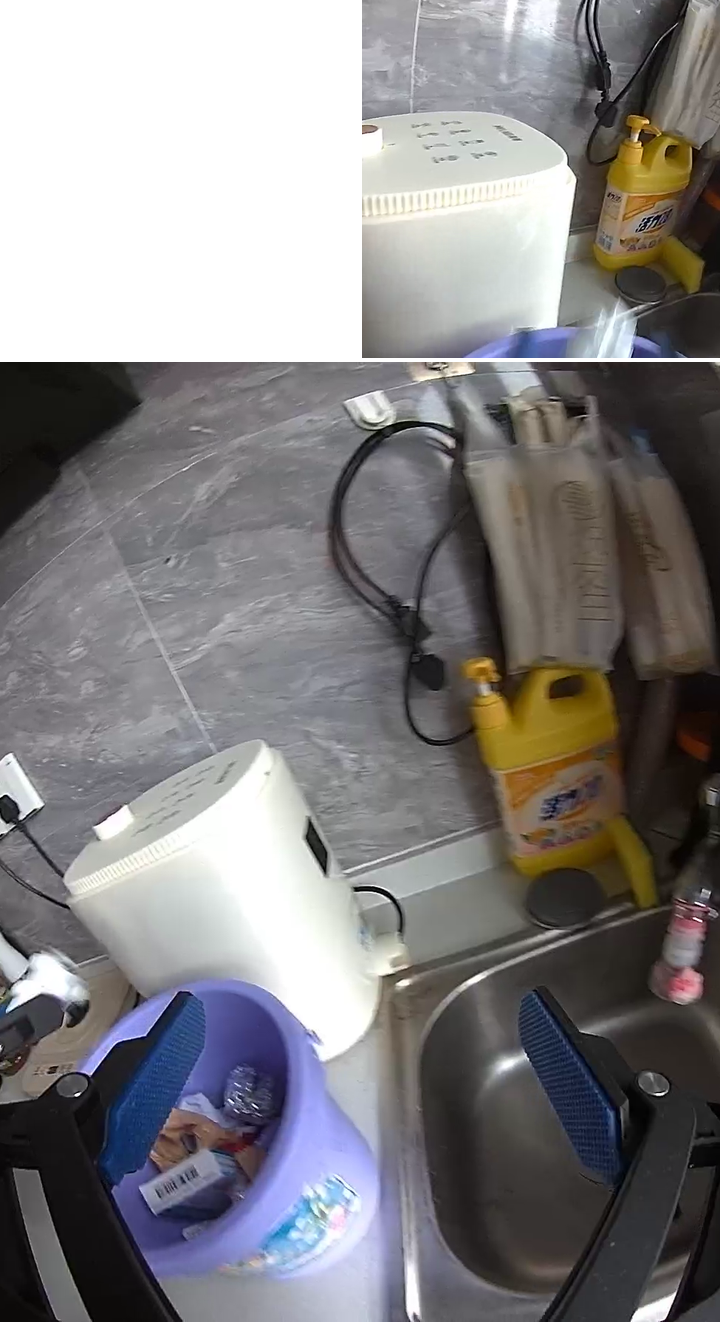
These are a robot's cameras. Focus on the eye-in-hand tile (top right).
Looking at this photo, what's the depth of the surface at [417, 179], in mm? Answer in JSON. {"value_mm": 200}
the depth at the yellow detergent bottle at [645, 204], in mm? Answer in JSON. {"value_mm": 505}
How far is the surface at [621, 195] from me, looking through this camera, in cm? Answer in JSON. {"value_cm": 49.6}
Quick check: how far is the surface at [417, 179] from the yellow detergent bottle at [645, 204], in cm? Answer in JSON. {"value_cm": 37.7}
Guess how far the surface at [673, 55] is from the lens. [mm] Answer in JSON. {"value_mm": 472}
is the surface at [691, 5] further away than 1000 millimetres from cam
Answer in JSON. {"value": false}
